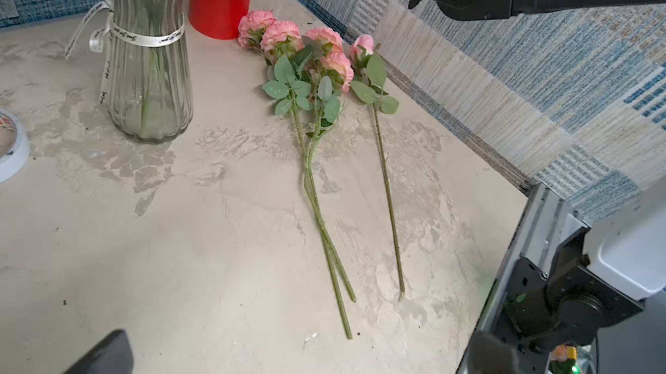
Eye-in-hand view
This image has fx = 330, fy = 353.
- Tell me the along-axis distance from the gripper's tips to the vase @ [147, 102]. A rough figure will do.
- The along-axis distance from the fingertips to the vase @ [147, 102] works out to 30 cm.
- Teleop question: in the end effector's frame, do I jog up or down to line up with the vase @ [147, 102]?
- In gripper coordinates, pointing straight at the vase @ [147, 102] requires the gripper to move down.
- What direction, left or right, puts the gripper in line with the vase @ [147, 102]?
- For alignment with the vase @ [147, 102], the direction of travel is left.
